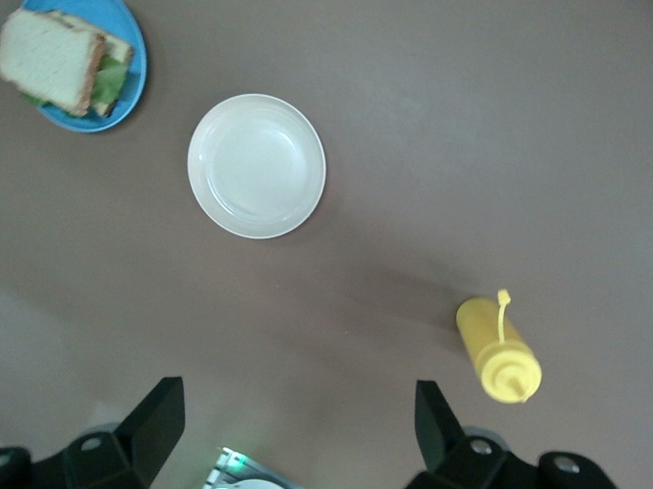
Input: The plate located at 257,162 width?
1: 38.1 cm 2: 5.3 cm 3: 10.3 cm 4: 19.8 cm
Output: 4
Input: Between the slice located at 51,58 and the yellow squeeze bottle located at 508,371, how far is it?
1: 46.9 cm 2: 71.3 cm
Output: 2
